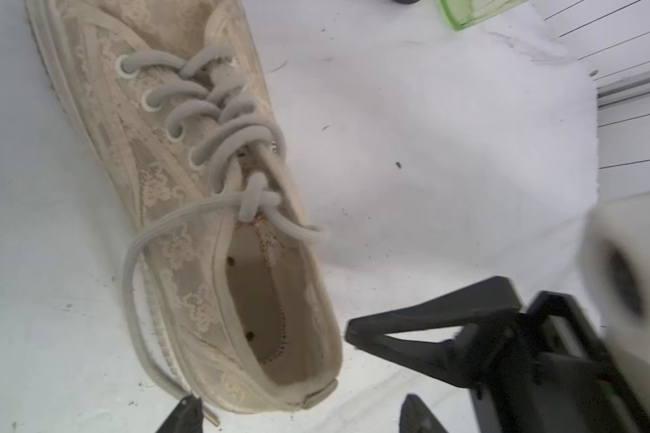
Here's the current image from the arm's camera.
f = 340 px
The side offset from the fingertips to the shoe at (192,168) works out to 3.9 centimeters left.
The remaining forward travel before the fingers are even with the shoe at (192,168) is 6.9 centimeters.
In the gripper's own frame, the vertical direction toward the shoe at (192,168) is up.
